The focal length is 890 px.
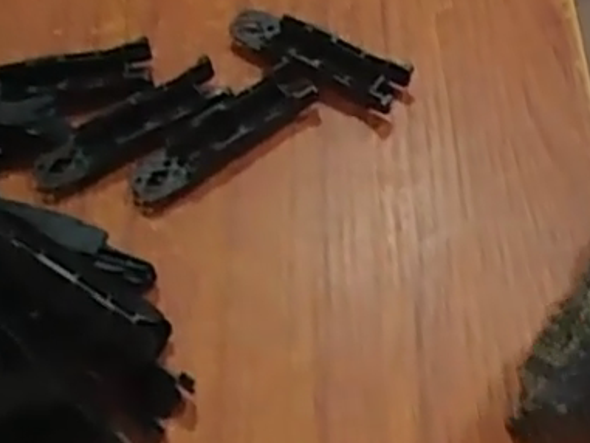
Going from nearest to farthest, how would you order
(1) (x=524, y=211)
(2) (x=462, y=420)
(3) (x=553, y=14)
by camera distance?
(2) (x=462, y=420), (1) (x=524, y=211), (3) (x=553, y=14)

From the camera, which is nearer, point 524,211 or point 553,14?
point 524,211

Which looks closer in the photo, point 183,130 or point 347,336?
point 347,336

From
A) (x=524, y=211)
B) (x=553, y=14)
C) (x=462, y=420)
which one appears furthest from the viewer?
(x=553, y=14)

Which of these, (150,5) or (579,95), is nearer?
(579,95)

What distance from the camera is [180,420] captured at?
253 mm

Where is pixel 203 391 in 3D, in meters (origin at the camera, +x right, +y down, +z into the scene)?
(-0.025, 0.047, 0.256)

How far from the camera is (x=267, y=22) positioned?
1.014ft

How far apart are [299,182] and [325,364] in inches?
2.37

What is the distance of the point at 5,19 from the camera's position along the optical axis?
1.090 ft

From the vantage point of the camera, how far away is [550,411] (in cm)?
21.0

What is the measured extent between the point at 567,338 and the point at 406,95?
0.379 feet

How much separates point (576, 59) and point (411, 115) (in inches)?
2.43

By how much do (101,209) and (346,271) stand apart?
0.266 ft

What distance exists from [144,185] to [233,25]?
67 millimetres

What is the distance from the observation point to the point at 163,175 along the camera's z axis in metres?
0.286

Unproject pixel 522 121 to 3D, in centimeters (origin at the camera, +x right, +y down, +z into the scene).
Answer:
(7.6, -3.3, 29.2)

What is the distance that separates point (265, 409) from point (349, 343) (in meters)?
0.030

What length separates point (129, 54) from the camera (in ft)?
1.002

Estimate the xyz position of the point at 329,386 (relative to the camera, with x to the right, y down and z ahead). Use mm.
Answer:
(10, 47, 255)

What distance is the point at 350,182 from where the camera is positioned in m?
0.284

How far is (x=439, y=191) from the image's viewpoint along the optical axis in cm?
28.2

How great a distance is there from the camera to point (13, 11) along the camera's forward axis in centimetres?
33.4
